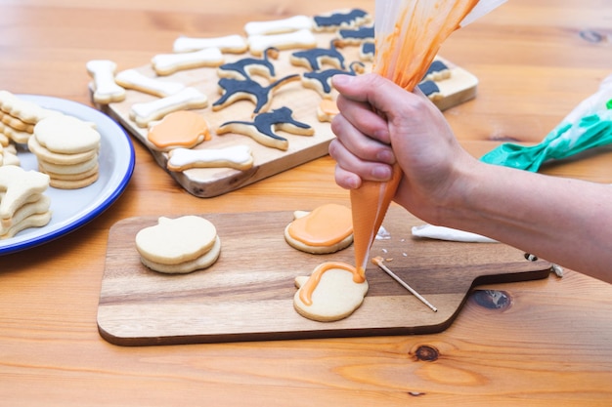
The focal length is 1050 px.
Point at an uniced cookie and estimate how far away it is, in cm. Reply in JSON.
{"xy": [179, 244], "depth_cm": 79.2}
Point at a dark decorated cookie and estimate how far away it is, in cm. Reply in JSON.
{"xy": [269, 128], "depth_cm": 94.3}
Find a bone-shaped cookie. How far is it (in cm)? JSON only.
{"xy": [211, 158], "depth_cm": 89.9}
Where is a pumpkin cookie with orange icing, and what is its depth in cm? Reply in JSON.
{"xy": [329, 292], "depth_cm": 77.2}
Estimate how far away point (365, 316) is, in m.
0.762
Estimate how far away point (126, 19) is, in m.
1.187
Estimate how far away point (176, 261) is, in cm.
78.0
